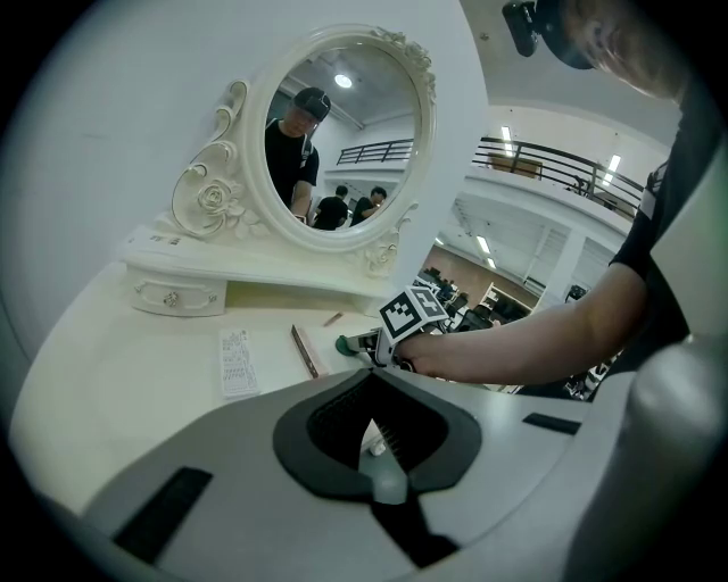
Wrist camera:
Question: Distance of pixel (453, 360) from the lens (cm)? Return JSON.
Answer: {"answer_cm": 21.6}

Question: Tell me if pixel (474, 205) is farther away than pixel (234, 283). Return JSON.
Answer: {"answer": true}

Question: Compare the depth of pixel (299, 251) and pixel (366, 160). Which is farther? Return JSON.
Answer: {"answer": "pixel (366, 160)"}

Question: What depth does the camera see pixel (347, 283) at (cm)? Return JSON.
Answer: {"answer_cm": 46.7}

